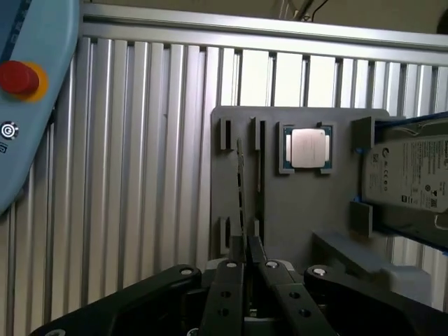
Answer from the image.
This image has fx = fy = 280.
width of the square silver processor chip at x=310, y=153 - 43 mm.
